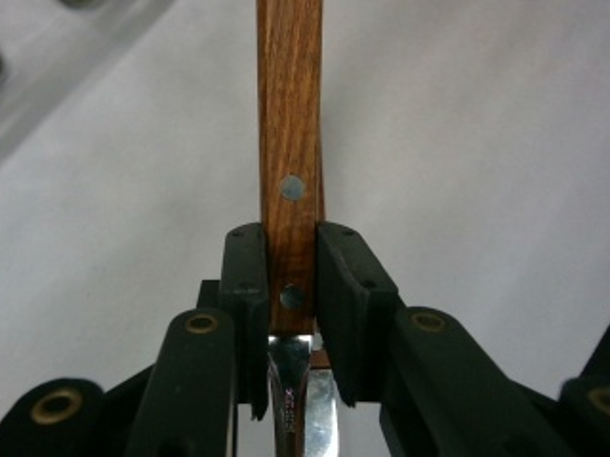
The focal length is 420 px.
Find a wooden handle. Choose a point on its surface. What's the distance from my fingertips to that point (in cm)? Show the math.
Where the fingertips would meet: at (290, 256), depth ≈ 11.4 cm
Wooden handle: at (292, 124), depth ≈ 8.5 cm
Ahead = object depth - fingertip depth = 8.5 - 11.4 = -2.9 cm
Right of the fingertips ≈ -0.2 cm
Down from the fingertips ≈ -2.9 cm
Total distance = √(ahead² + right² + down²) = √((-2.9)² + (-0.2)² + (-2.9)²) = 4.1 cm
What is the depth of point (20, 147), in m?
0.152
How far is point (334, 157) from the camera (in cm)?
16.0
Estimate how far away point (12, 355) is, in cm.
13.9
